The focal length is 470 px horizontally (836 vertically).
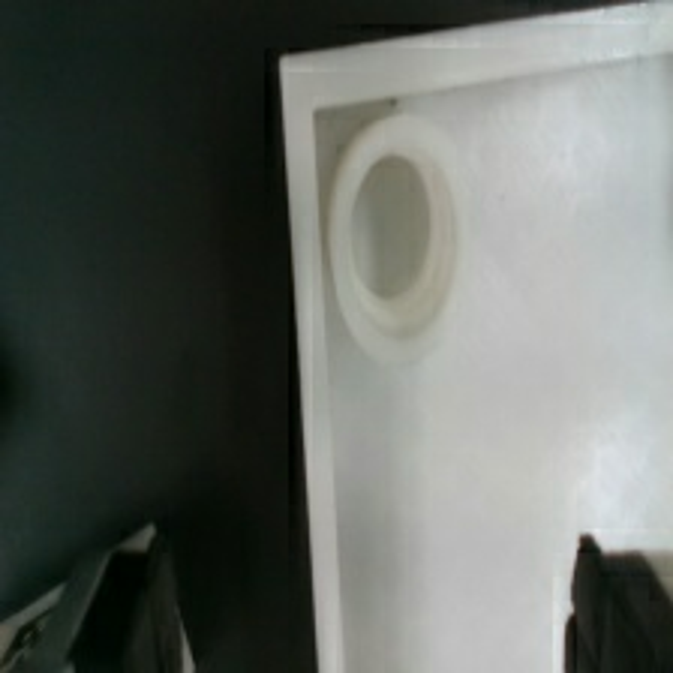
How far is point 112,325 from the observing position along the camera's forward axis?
0.134 meters

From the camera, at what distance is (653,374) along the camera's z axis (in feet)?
0.487

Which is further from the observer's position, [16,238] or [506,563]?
[506,563]

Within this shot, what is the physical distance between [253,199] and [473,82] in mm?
64

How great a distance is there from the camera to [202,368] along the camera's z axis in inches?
5.40

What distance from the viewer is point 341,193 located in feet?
0.410

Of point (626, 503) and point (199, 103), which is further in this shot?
point (626, 503)

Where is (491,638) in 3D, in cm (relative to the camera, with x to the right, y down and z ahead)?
(4.9, 5.6, 15.5)

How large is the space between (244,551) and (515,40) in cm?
11.5

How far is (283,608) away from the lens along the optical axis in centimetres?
14.8

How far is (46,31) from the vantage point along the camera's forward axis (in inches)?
4.86

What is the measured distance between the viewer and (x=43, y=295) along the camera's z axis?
0.131 metres

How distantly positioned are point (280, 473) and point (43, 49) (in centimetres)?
9.0

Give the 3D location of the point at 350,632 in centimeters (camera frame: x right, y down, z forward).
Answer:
(0.3, 5.4, 15.1)

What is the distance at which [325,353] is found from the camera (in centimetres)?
13.9

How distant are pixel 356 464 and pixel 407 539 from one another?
22 millimetres

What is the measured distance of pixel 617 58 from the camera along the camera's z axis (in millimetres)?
136

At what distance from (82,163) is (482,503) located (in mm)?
128

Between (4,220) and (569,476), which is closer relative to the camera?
(4,220)

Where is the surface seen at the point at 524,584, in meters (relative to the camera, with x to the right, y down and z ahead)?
(0.059, 0.046, 0.154)
